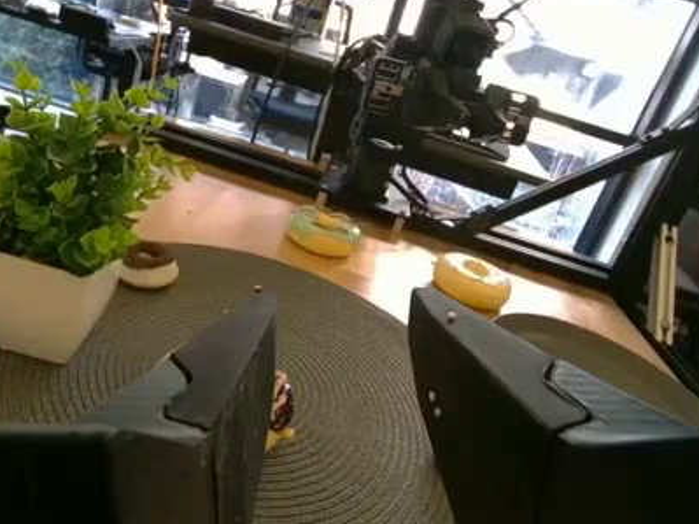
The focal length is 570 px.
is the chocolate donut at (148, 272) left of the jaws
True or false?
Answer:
True
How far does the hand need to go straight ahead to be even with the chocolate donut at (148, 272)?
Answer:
Around 309mm
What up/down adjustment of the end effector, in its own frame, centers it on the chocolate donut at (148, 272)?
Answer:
140mm down
